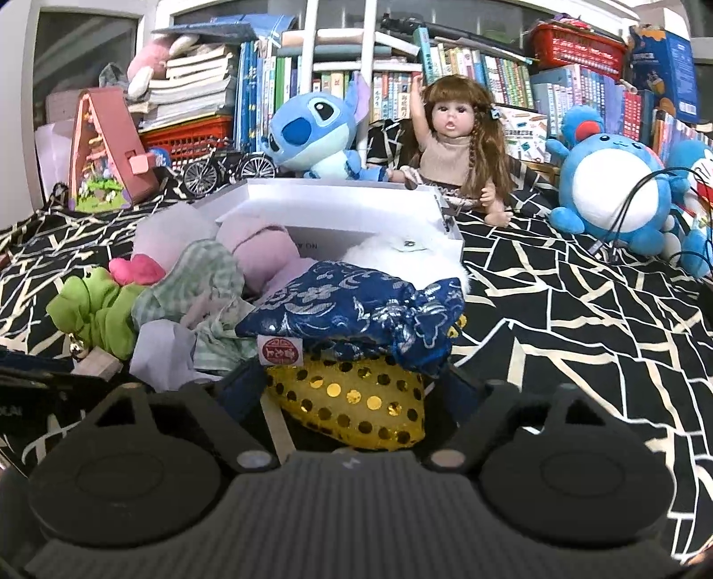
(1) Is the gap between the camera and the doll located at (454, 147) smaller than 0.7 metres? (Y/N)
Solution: Y.
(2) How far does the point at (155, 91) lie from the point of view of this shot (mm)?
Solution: 506 millimetres.
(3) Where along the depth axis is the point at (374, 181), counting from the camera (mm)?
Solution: 481 millimetres.
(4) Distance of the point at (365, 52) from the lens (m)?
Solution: 0.479 metres.
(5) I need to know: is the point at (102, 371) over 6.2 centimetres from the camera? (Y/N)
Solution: Y.
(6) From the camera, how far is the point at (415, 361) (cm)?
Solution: 12.2 centimetres.
